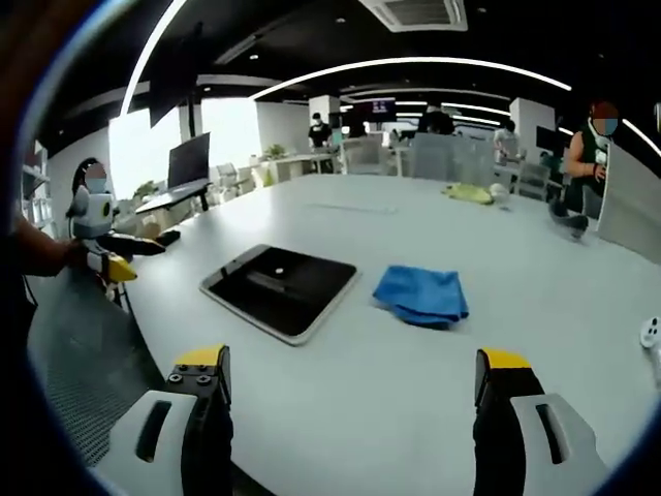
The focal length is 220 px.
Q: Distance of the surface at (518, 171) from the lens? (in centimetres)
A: 209.7
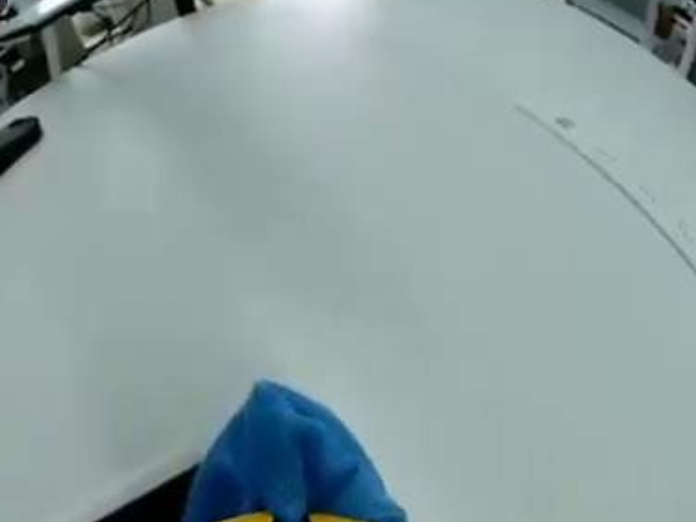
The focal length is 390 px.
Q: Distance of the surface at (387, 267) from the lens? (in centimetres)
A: 18.6
